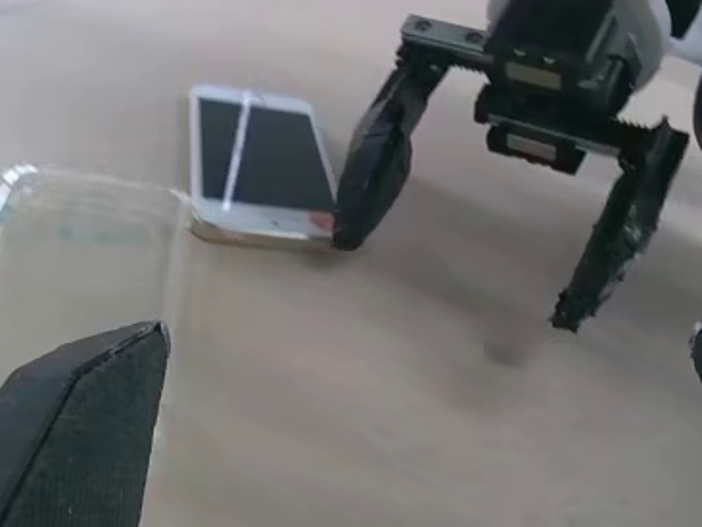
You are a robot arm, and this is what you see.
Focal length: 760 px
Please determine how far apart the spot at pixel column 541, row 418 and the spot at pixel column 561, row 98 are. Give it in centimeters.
Roughly 11.0 centimeters in a straight line.
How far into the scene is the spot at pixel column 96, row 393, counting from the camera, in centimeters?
Around 7.6 centimeters.
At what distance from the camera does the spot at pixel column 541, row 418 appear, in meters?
Maybe 0.220 meters.
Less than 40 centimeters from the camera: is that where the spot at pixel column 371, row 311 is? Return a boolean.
True
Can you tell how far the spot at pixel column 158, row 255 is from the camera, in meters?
The spot at pixel column 158, row 255 sits about 0.242 meters away.
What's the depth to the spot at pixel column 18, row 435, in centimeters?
Roughly 6.6 centimeters.
